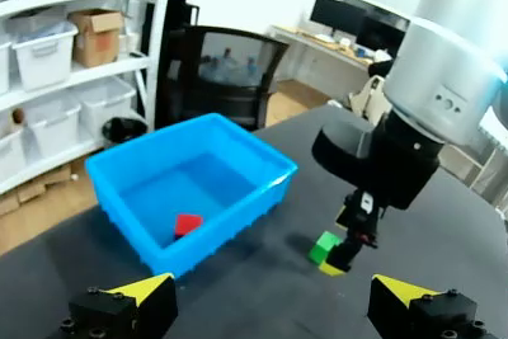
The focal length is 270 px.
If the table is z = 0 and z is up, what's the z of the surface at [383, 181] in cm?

It's 15.6 cm up.

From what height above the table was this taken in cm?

It's 26.9 cm up.

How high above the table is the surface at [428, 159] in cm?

Its height is 19.6 cm.

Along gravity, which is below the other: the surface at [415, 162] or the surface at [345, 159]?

It's the surface at [345, 159].

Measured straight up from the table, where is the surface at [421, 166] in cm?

It's 18.8 cm up.

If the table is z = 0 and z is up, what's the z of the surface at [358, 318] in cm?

It's 0.0 cm up.

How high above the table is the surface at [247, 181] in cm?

It's 0.0 cm up.

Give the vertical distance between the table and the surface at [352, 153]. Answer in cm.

Its height is 16.6 cm.

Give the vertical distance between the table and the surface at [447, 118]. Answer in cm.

It's 23.8 cm up.

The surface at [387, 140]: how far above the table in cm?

It's 19.2 cm up.

